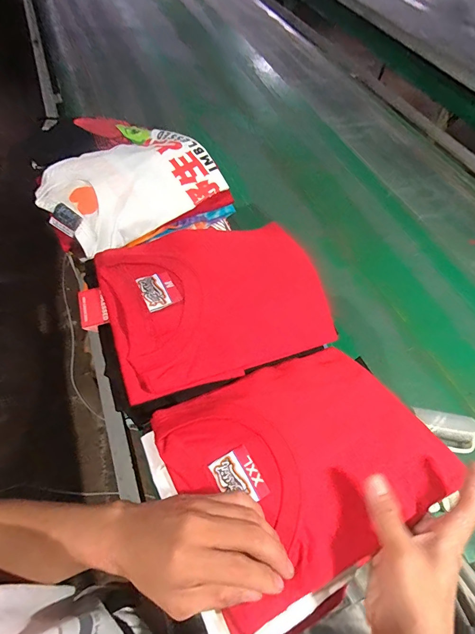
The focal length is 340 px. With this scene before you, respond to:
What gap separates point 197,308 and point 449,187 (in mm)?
1093

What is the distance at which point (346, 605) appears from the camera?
0.475m

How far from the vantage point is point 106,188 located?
557 mm

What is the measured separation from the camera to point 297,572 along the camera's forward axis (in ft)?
0.953

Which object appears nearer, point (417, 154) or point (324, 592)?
point (324, 592)

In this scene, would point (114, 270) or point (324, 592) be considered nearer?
point (324, 592)

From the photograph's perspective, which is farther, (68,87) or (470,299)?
(68,87)

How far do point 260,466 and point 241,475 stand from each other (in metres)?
0.019

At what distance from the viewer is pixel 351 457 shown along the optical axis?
1.110 ft

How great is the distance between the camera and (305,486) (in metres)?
0.317

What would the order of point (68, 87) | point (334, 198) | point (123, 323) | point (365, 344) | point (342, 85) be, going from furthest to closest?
point (342, 85), point (68, 87), point (334, 198), point (365, 344), point (123, 323)

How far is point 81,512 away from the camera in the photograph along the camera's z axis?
12.62 inches

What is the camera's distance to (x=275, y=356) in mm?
420

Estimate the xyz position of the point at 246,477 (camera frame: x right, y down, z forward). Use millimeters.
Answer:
(9, 148, 317)

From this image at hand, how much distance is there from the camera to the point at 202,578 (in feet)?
0.782

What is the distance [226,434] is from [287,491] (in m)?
0.077

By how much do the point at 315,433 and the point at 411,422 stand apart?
12.6cm

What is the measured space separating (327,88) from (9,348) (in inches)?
73.11

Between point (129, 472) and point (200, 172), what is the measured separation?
534mm

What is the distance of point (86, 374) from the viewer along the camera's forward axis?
4.855 ft

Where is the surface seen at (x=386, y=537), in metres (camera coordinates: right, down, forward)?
(0.118, 0.175, 0.271)

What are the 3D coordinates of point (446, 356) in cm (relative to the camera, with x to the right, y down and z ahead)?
(45.1, 8.5, 73.7)

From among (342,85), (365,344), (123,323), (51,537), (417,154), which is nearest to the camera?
(51,537)
